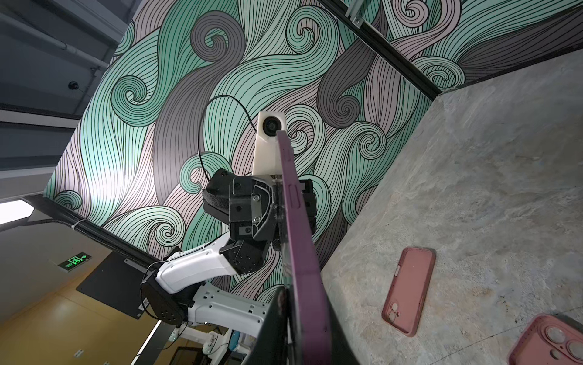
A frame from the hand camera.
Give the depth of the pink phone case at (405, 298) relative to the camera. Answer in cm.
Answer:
39.5 centimeters.
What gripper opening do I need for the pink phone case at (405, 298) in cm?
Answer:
7.2 centimeters.
